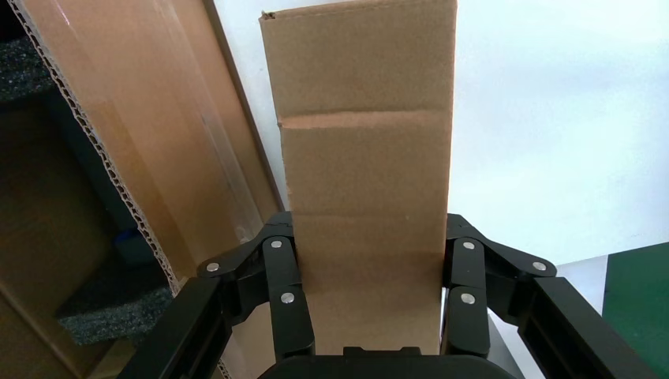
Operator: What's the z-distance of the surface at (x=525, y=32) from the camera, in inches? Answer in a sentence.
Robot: Along the camera's viewing axis, the surface at (x=525, y=32) is 12 in out.
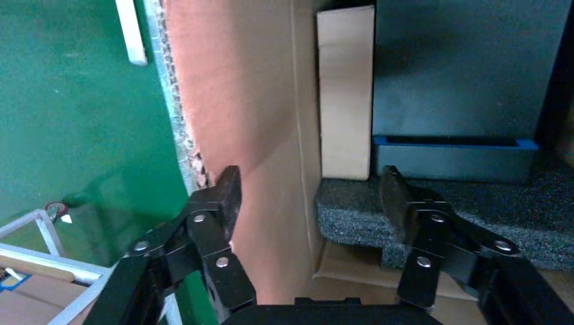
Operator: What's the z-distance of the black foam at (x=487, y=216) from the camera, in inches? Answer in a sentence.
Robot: Along the camera's viewing axis, the black foam at (x=487, y=216) is 11 in out.
